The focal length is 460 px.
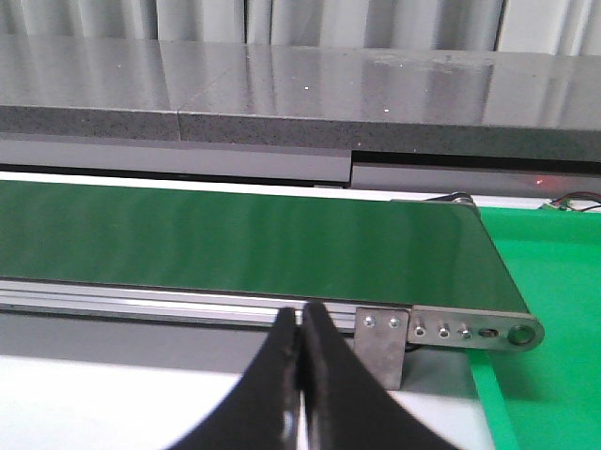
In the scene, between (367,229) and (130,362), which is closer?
(130,362)

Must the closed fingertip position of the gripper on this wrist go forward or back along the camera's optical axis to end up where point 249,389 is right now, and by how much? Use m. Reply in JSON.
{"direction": "back", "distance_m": 0.040}

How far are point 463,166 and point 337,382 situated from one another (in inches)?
22.61

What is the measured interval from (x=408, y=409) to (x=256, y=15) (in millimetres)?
1084

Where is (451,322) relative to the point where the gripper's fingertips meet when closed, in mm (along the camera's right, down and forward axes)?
(93, 36, 175)

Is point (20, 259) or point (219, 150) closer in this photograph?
point (20, 259)

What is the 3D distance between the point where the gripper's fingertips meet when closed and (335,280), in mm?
202

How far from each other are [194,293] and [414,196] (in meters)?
0.379

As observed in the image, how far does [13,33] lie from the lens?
3.929ft

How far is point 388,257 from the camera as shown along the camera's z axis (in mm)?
344

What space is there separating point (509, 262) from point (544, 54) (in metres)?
0.816

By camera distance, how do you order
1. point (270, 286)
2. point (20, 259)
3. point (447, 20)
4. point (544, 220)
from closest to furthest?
point (270, 286), point (20, 259), point (544, 220), point (447, 20)

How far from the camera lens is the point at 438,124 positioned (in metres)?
0.561

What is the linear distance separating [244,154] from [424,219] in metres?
0.295

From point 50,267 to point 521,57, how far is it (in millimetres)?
1026

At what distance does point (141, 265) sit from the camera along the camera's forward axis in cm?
32.9

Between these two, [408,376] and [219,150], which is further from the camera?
[219,150]

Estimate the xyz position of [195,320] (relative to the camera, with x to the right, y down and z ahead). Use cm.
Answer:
(-7.0, 7.3, 31.9)

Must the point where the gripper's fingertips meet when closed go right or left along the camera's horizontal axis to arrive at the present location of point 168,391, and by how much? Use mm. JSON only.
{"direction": "left", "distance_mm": 92}

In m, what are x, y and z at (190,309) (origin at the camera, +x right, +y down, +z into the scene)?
(-0.072, 0.064, 0.309)

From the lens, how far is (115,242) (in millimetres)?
355

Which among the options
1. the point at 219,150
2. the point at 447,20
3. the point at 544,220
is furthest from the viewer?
the point at 447,20

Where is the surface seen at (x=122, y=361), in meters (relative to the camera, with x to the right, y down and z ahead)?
(-0.129, 0.109, 0.344)

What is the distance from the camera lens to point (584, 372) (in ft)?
1.104

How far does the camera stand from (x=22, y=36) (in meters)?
1.120

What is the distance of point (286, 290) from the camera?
30.8 cm

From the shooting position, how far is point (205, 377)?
13.09 inches
